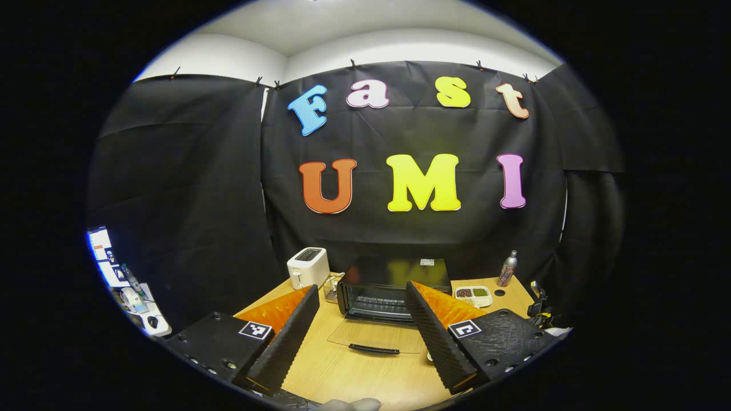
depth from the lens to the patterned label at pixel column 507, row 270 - 517 mm
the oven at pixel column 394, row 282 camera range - 455 mm
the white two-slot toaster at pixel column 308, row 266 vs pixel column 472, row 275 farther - pixel column 472, row 275
